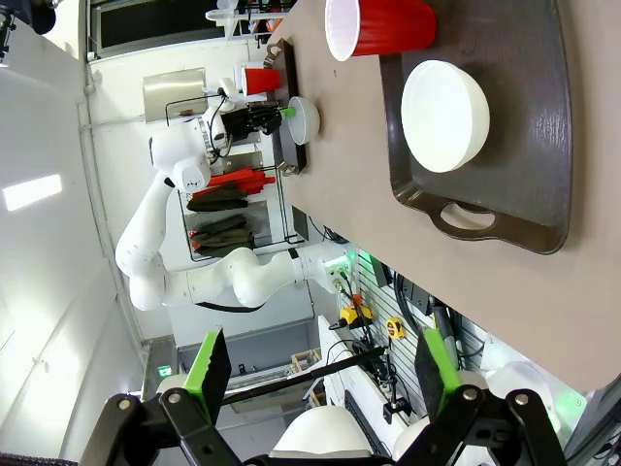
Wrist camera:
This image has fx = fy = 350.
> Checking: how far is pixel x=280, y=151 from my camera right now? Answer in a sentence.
The camera is separated from pixel x=280, y=151 by 117 cm.
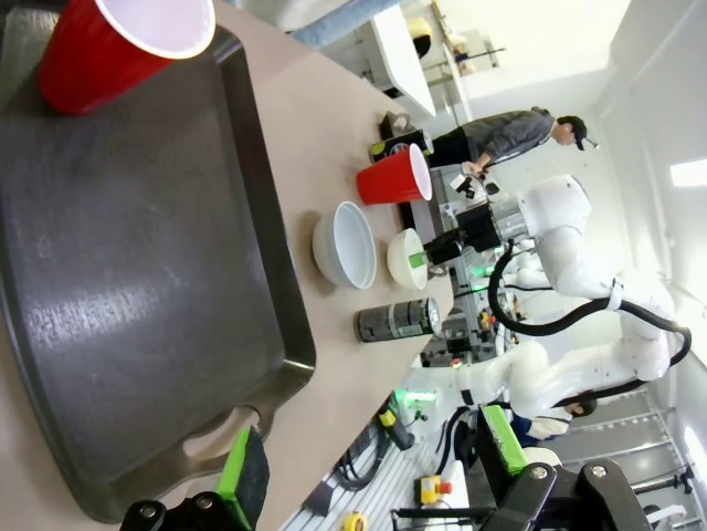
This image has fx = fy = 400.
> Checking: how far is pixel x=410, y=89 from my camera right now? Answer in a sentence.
The camera is separated from pixel x=410, y=89 by 133 cm.
